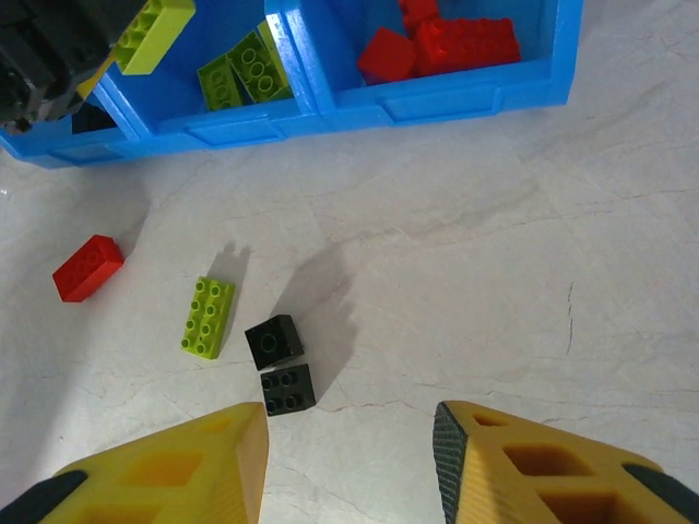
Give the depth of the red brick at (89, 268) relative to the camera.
39.2 cm.

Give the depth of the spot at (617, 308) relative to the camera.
26.0 cm.

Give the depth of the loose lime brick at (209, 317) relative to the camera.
35.0 cm.

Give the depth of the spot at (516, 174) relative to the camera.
29.1 cm.

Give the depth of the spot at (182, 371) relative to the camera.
36.4 cm.

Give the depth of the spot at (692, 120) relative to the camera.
25.9 cm.

